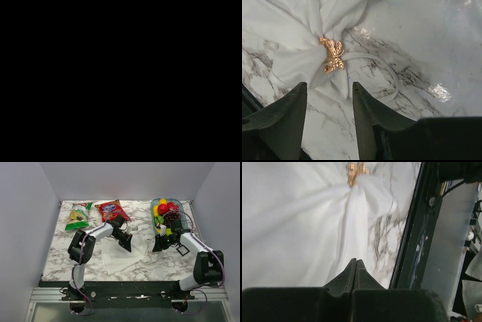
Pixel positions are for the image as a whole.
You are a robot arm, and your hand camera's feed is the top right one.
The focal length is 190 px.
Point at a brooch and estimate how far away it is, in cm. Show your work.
Position in the image: (332, 55)
Edges: (330, 39), (335, 69)
Apparent size = √((335 - 330)² + (69 - 39)²) = 30 px
Real size ≈ 3.5 cm
Depth = focal length · real size / apparent size = 190 · 3.5 / 30 = 22.2 cm
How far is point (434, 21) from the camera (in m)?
0.166
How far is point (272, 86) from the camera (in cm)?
29.0
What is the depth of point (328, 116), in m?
0.253
